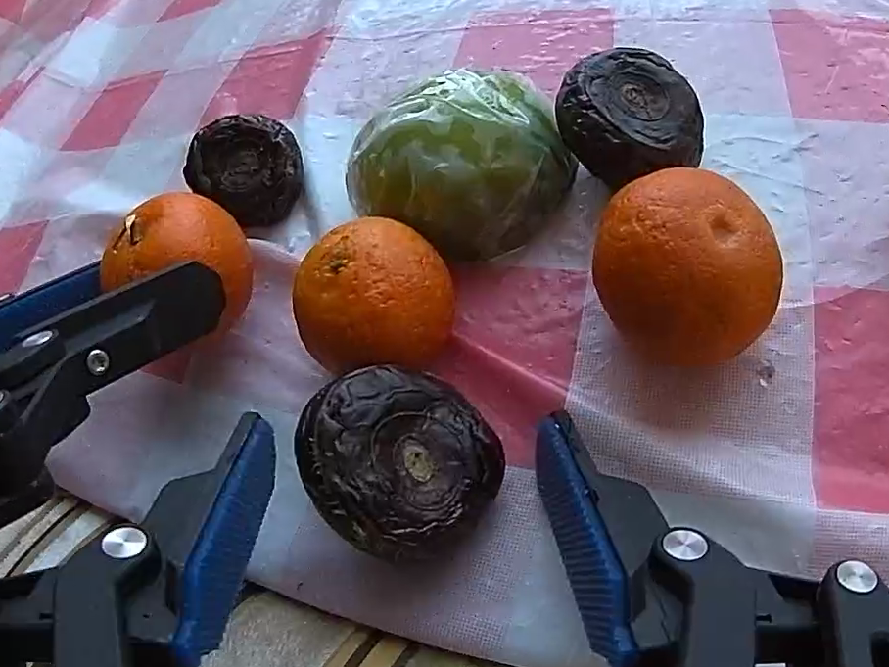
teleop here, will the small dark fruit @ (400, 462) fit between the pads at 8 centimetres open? Yep
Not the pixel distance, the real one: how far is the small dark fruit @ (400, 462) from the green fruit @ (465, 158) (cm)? 7.2
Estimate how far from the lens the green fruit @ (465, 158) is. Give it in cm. 14.1
